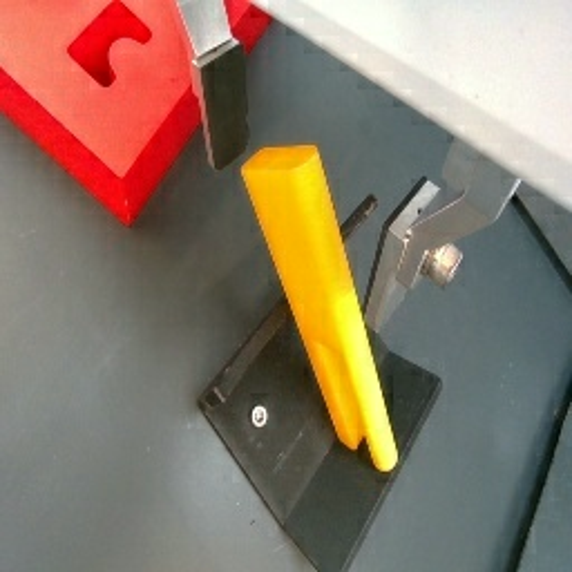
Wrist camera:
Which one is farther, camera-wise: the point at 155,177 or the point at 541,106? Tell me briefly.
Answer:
The point at 155,177, it's more distant.
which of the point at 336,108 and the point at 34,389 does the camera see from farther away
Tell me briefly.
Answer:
The point at 336,108, I'd say.
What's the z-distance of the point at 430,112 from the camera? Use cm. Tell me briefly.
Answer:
Approximately 7.3 cm.
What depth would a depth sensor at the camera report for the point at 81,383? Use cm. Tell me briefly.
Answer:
I'd say 19.7 cm.
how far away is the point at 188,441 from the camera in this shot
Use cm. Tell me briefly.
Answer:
Estimated at 20.9 cm.
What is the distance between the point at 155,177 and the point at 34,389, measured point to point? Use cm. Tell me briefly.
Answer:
Approximately 11.5 cm.
